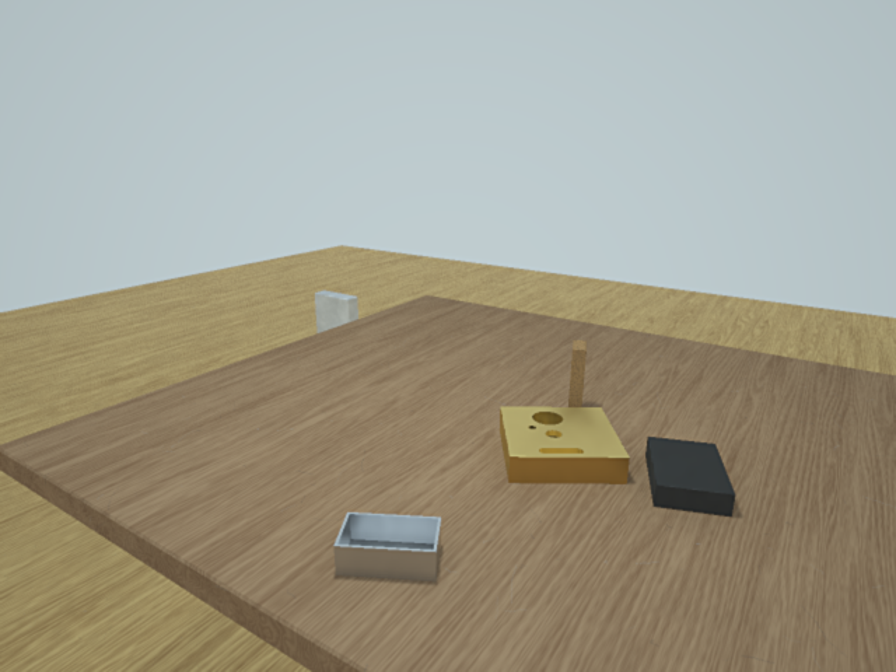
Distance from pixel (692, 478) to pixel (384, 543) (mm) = 273
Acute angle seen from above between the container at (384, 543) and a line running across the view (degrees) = 5
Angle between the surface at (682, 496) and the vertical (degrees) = 1
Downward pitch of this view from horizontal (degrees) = 18
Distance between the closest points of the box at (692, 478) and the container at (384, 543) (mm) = 192
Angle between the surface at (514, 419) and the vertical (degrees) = 90
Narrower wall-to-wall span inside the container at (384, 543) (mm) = 37
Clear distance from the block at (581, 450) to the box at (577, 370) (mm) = 16
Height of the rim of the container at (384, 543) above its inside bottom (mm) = 23
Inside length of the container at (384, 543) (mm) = 70
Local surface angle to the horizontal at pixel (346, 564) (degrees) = 90
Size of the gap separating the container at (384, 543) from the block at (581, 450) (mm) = 110
